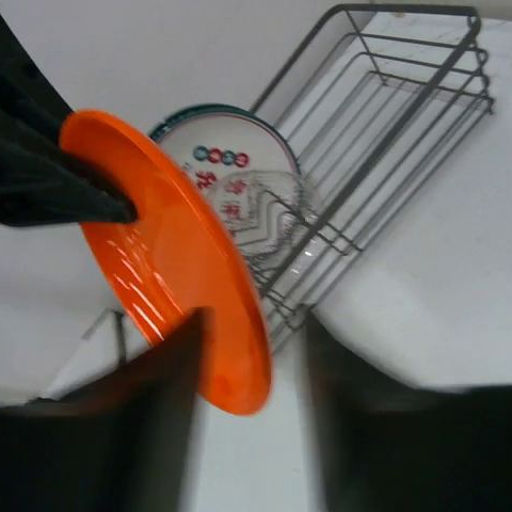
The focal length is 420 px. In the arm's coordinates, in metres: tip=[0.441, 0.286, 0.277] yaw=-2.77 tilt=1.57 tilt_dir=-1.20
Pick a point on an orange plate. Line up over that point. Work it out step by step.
Orange plate: pixel (173, 261)
Spot straight below the gripper: (488, 456)
Offset right in the picture ≈ -0.052 m
Offset up in the picture ≈ 0.050 m
Picture right, in the arm's axes = (cos(yaw), sin(yaw)) = (cos(-2.77), sin(-2.77)) = (-0.932, -0.363)
Picture up, in the arm's axes = (-sin(yaw), cos(yaw)) = (0.363, -0.932)
Move = offset right × picture right + offset up × picture up = -0.052 × (-0.932, -0.363) + 0.050 × (0.363, -0.932) = (0.067, -0.028) m
New position = tip + move = (0.441, 0.286) + (0.067, -0.028) = (0.508, 0.258) m
Length of the move = √(0.067² + (-0.028)²) = 0.073 m
Already lined up (within 0.02 m)? 0.073 ≥ 0.02, so no
